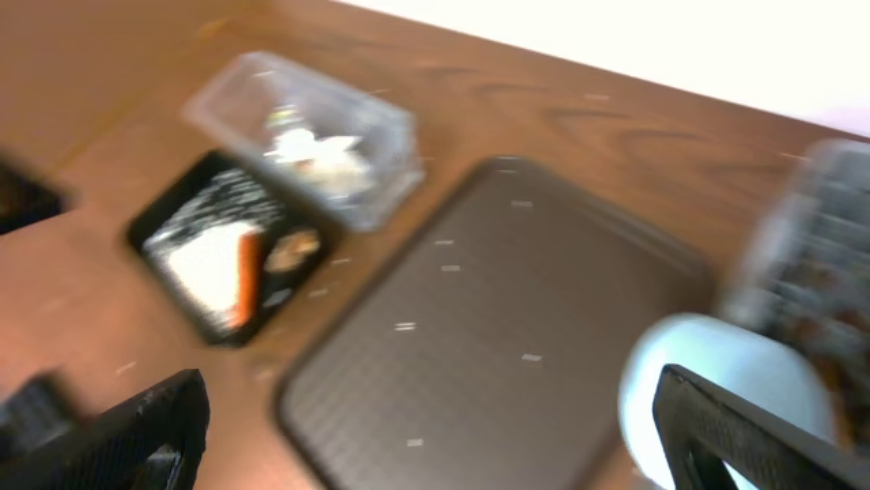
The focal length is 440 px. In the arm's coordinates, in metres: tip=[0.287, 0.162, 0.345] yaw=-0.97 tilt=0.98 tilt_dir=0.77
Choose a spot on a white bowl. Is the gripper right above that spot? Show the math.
White bowl: at (741, 360)
Spot straight below the gripper: (525, 479)
Gap right in the picture ≈ 0.137 m
Gap up in the picture ≈ 0.054 m
Picture right, in the arm's axes = (cos(yaw), sin(yaw)) = (cos(-0.97), sin(-0.97)) = (0.565, -0.825)
Picture up, in the arm's axes = (-sin(yaw), cos(yaw)) = (0.825, 0.565)
Move = gap right × picture right + gap up × picture up = 0.137 × (0.565, -0.825) + 0.054 × (0.825, 0.565) = (0.122, -0.083) m
Target = tip + move = (0.287, 0.162) + (0.122, -0.083) = (0.409, 0.079) m
Distance to move = √(0.122² + (-0.083)²) = 0.148 m
Lined up (within 0.02 m)? 0.148 ≥ 0.02, so no
